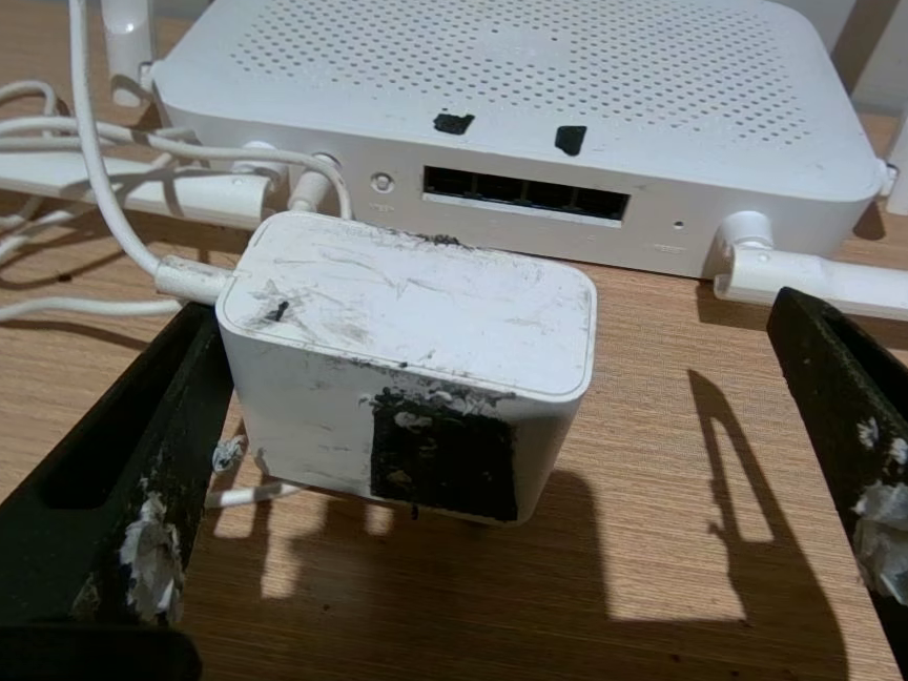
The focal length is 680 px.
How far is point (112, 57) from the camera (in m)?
0.203
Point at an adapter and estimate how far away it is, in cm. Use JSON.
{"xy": [410, 359], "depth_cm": 8.8}
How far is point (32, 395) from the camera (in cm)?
16.1
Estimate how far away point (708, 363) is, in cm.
18.0
